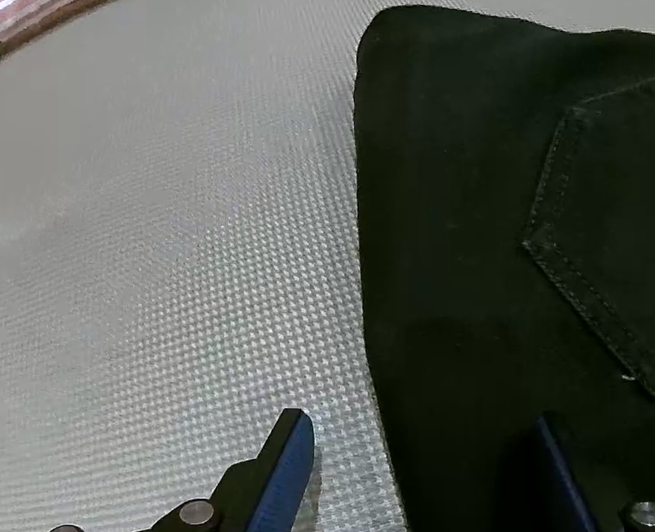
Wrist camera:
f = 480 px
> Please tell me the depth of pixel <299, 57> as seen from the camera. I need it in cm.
It's about 25.7 cm away.
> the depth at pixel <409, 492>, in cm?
The depth is 11.2 cm.
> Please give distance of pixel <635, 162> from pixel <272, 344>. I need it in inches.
It's about 5.3 in.
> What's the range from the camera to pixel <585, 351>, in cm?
About 11.0 cm.
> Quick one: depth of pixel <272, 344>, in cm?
Maybe 15.9 cm.
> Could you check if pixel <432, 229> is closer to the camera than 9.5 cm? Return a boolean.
false
